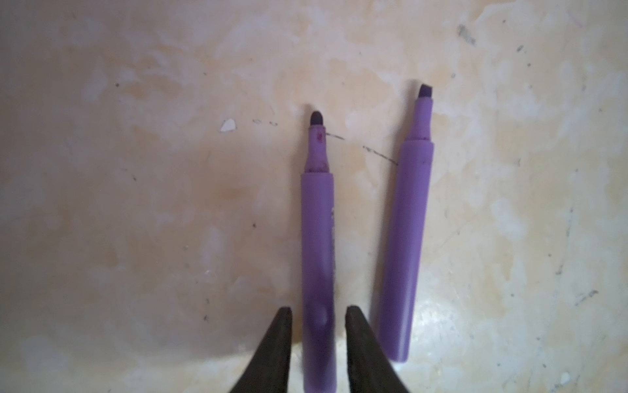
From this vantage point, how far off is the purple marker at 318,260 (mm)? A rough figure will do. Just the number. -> 94
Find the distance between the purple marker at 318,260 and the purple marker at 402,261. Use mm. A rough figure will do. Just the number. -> 39
